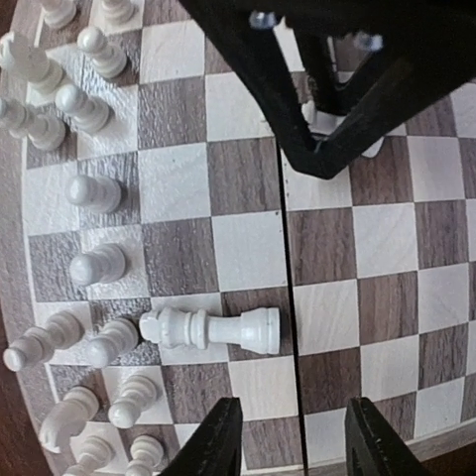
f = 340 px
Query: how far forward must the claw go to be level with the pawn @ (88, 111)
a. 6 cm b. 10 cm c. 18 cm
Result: a. 6 cm
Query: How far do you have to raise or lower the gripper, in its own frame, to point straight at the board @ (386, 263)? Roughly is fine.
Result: Up: 2 cm
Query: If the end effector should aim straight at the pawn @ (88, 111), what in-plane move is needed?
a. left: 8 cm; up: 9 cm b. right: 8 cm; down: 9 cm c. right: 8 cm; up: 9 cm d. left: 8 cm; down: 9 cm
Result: a. left: 8 cm; up: 9 cm
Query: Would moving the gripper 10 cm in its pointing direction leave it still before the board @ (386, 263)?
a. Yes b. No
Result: b. No
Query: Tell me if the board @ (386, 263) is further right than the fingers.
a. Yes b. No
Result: a. Yes
